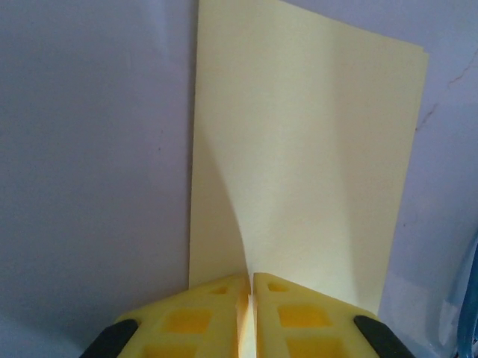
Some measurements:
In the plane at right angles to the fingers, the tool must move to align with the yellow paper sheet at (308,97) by 1.9 centimetres to the right and 5.6 centimetres up.
